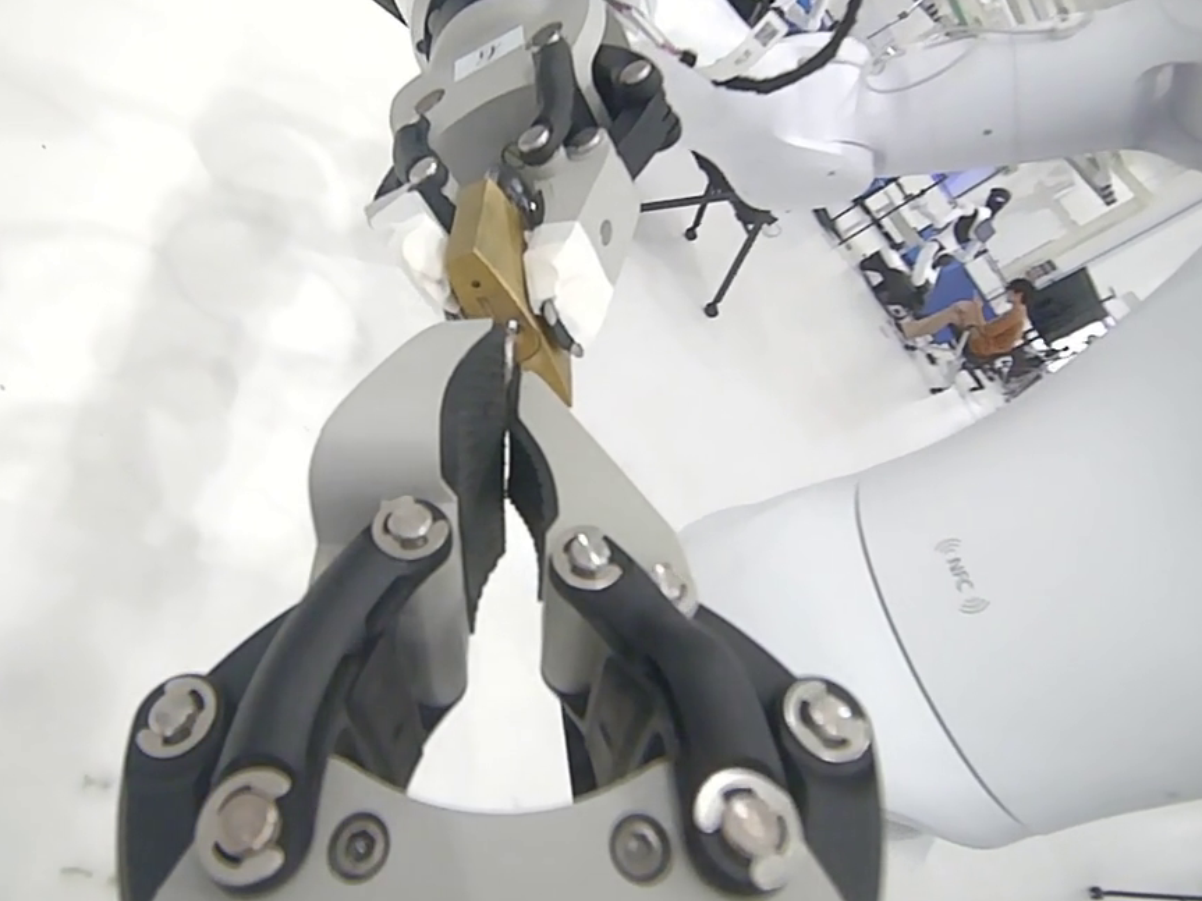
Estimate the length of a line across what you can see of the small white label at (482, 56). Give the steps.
Actual span ≈ 2.3 cm
Edge pixels: (454, 72), (522, 35)
Span in pixels = √((522 - 454)² + (72 - 35)²) = 77 px
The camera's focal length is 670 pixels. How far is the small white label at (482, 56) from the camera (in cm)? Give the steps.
Distance from the camera = focal length × actual span / span in pixels = 670 × 2.3 / 77 = 20.0 cm
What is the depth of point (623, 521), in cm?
9.6
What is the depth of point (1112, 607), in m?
0.282
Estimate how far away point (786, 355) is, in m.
3.368
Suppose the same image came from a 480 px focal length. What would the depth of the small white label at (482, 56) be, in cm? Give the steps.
Distance from the camera = focal length × actual span / span in pixels = 480 × 2.3 / 77 = 14.3 cm
